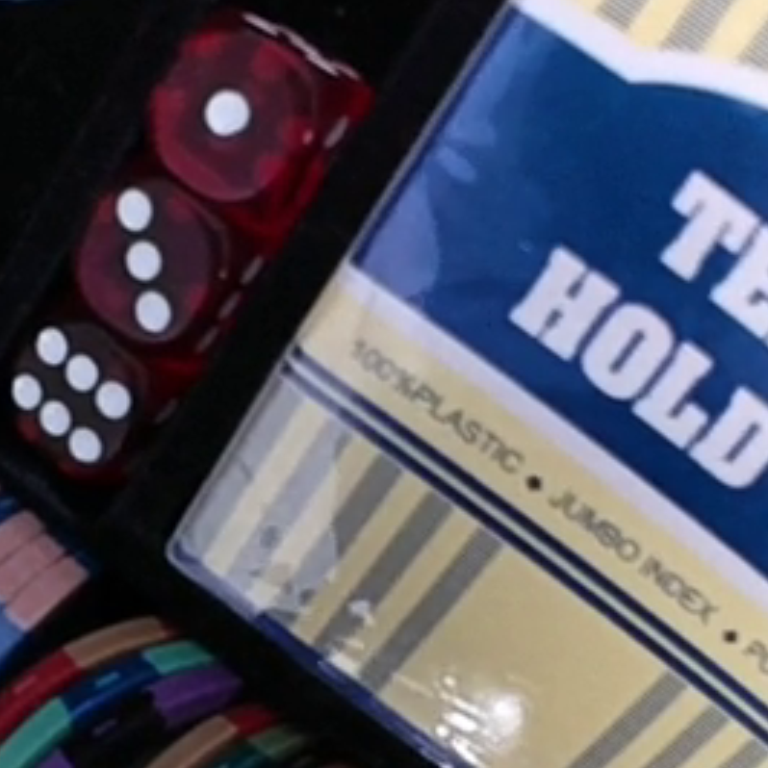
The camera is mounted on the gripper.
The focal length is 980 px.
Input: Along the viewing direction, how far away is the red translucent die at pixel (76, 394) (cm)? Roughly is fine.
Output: 10 centimeters
